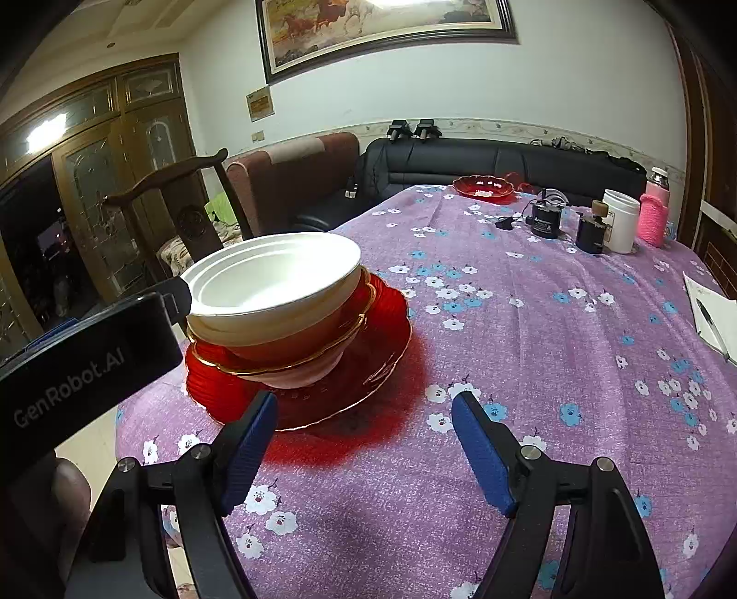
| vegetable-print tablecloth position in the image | Can't see any vegetable-print tablecloth. |
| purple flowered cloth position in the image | (530, 369) |
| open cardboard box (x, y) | No open cardboard box in view. |
